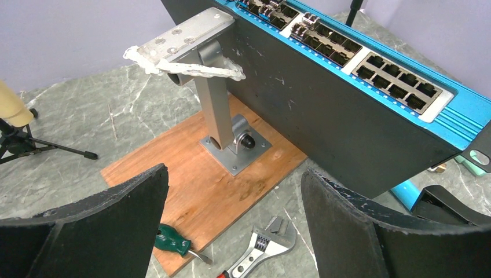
From the hand's current position, the wooden board at [212, 195] is to the left.
